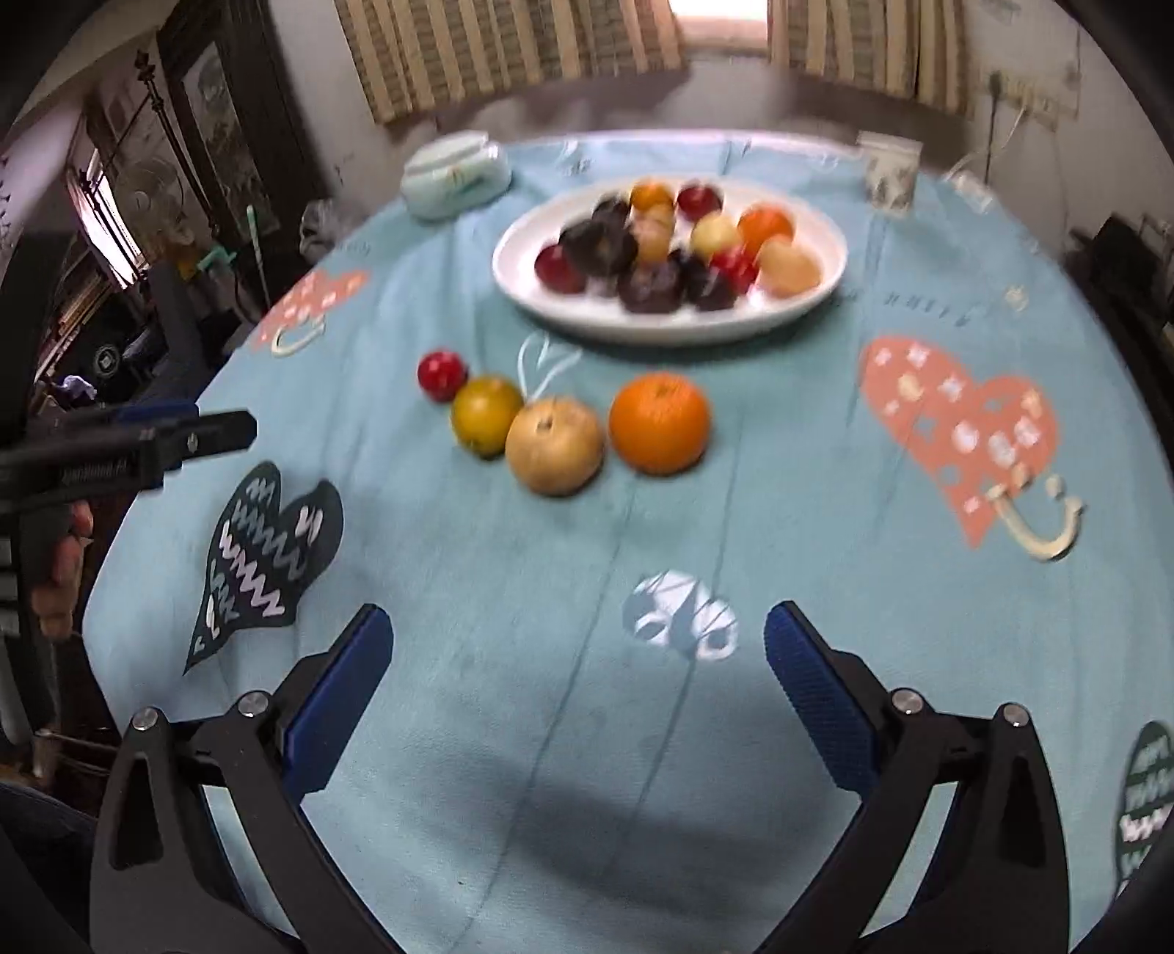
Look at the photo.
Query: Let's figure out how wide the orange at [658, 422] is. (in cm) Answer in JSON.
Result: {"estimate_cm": 4.3}
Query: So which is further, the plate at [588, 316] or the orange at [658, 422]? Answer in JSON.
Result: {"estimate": "plate"}
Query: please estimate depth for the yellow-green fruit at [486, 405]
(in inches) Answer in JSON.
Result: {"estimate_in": 8.3}
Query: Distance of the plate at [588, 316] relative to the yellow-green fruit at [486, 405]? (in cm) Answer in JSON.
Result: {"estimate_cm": 7.0}
